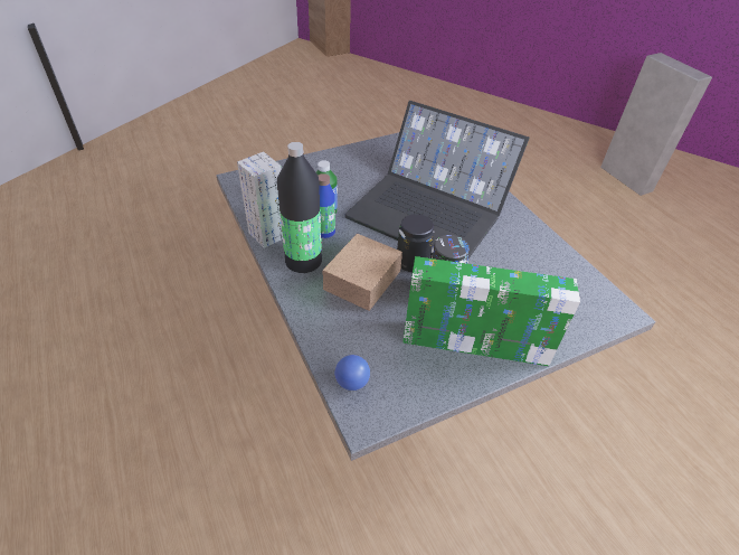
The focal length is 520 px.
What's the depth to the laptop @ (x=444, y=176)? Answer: around 1.41 m
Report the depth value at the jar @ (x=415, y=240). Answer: around 1.15 m
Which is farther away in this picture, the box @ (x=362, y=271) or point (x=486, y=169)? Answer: point (x=486, y=169)
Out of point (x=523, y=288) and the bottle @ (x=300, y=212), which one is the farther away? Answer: the bottle @ (x=300, y=212)
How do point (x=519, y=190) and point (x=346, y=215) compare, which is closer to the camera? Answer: point (x=346, y=215)
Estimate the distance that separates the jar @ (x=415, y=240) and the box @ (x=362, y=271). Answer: around 0.14 m
